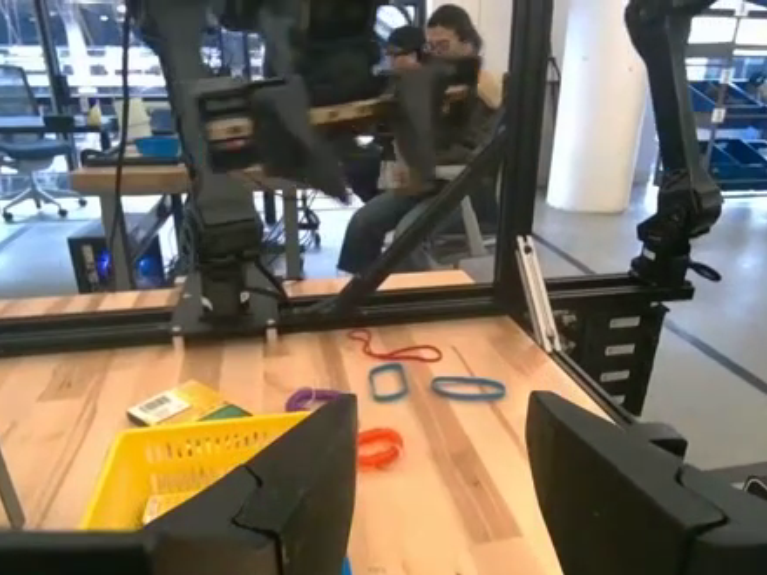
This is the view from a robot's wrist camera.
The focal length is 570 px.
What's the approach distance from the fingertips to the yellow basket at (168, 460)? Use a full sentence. The gripper's remaining advance to be level with the yellow basket at (168, 460) is 25.7 centimetres.
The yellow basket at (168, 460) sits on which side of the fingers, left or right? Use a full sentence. The lateral correction needed for the yellow basket at (168, 460) is to the left.
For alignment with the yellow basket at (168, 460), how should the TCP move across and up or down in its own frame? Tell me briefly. Move 18.0 centimetres left and 18.4 centimetres down.
